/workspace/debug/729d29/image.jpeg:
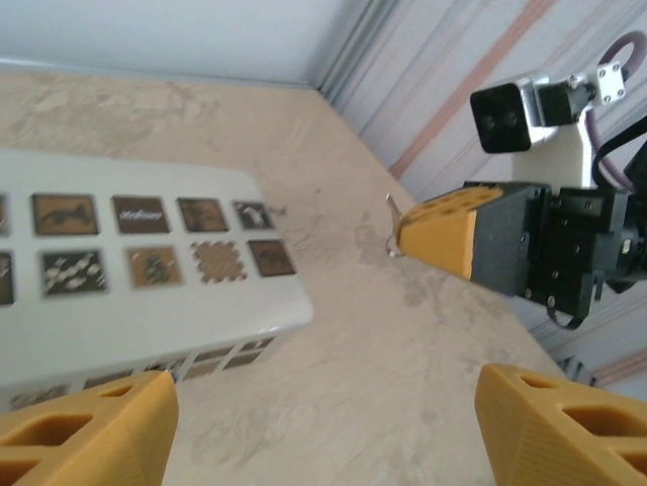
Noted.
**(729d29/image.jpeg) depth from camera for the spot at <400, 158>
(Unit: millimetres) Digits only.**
820

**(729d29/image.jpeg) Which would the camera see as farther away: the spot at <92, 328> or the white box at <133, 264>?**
white box at <133, 264>

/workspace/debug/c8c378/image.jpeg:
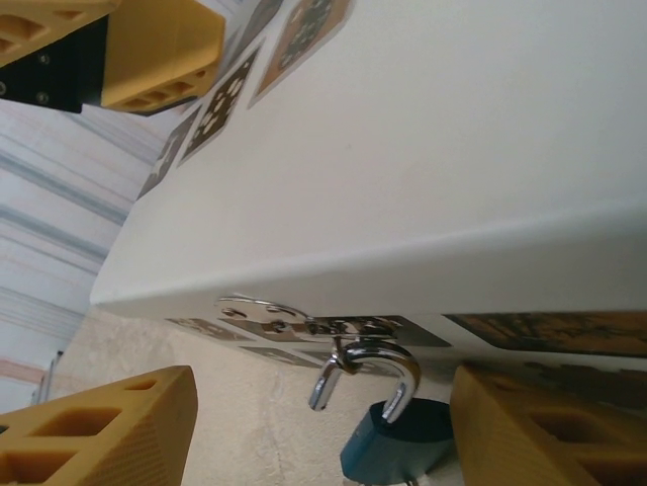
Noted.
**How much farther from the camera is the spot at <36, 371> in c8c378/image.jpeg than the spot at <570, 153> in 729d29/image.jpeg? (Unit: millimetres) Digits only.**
438

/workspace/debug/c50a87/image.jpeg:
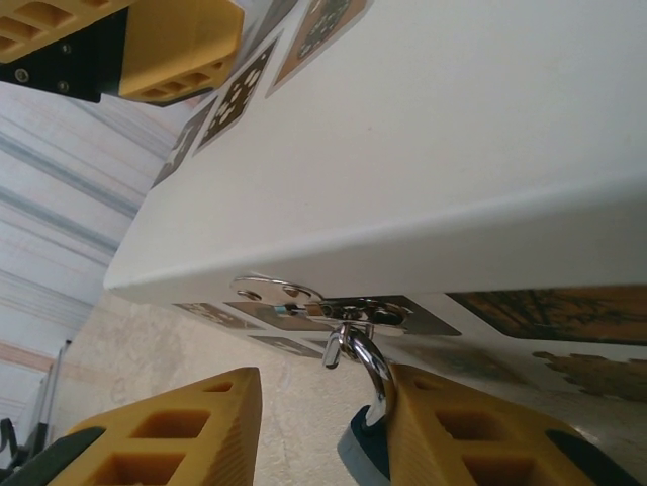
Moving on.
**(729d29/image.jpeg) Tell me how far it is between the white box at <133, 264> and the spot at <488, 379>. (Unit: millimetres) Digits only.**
257

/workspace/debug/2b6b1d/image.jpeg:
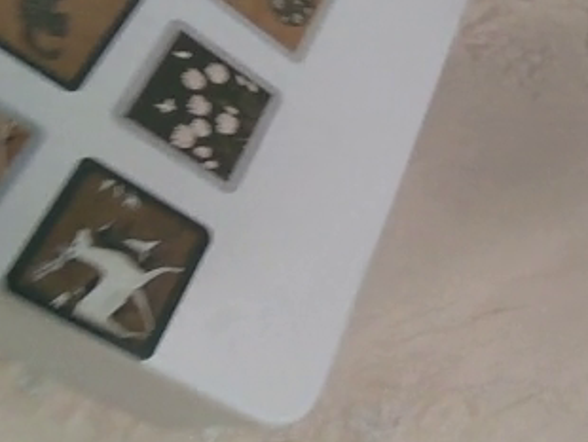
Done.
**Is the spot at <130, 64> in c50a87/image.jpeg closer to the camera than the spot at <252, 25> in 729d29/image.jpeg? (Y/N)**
Y

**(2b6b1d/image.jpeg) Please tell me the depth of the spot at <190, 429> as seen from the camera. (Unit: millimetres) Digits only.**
263

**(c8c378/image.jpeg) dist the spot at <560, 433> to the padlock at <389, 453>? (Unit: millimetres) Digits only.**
41

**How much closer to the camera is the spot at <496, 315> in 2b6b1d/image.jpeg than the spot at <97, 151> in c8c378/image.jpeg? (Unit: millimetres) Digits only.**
296

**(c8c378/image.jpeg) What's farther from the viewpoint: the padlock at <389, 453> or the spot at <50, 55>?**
spot at <50, 55>

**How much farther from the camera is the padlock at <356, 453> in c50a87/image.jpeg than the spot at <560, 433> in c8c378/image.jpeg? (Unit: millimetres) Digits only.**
21

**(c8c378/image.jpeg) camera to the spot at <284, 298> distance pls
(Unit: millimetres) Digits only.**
78

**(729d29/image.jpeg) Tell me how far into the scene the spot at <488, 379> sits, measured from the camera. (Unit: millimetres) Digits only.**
88

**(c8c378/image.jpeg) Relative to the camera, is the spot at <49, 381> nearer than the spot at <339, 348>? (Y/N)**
N

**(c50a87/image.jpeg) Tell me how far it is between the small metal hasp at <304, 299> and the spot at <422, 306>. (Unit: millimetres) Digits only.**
27

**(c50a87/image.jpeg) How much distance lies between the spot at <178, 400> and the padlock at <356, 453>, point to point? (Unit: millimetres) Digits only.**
45

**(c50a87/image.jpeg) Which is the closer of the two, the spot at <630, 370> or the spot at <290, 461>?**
spot at <630, 370>

